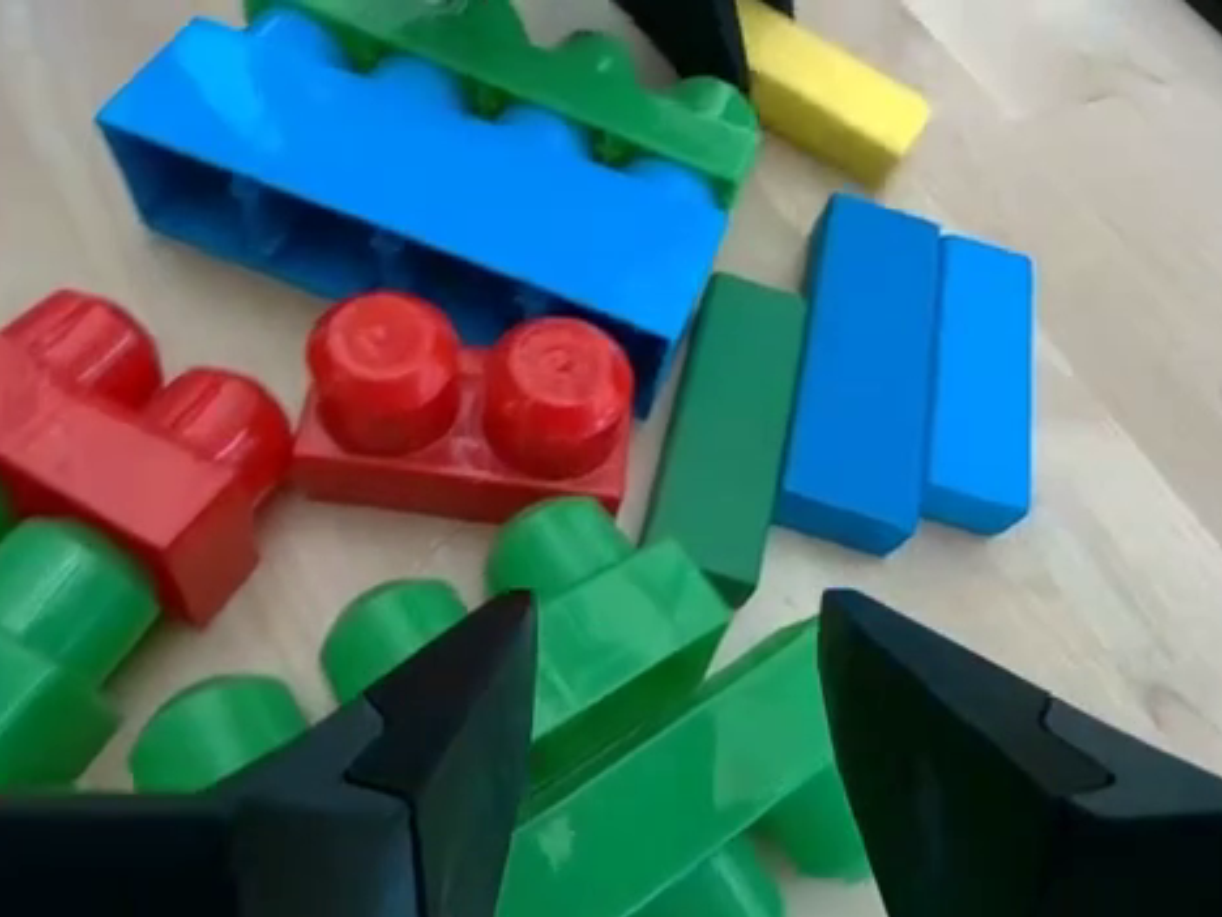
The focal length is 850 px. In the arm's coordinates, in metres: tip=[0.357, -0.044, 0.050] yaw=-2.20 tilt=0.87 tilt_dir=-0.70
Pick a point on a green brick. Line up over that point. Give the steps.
Green brick: at (630, 745)
Going straight down, the gripper lands at: (652, 684)
Gap right in the picture ≈ -0.003 m
Gap up in the picture ≈ -0.008 m
Picture right, in the arm's axes = (cos(yaw), sin(yaw)) = (cos(-2.20), sin(-2.20)) = (-0.589, -0.808)
Picture up, in the arm's axes = (-sin(yaw), cos(yaw)) = (0.808, -0.589)
Move = gap right × picture right + gap up × picture up = -0.003 × (-0.589, -0.808) + (-0.008) × (0.808, -0.589) = (-0.005, 0.007) m
Target = tip + move = (0.357, -0.044) + (-0.005, 0.007) = (0.352, -0.037) m
Length of the move = √((-0.005)² + 0.007²) = 0.009 m
Lined up before moving (within 0.02 m)? 0.009 < 0.02, so yes
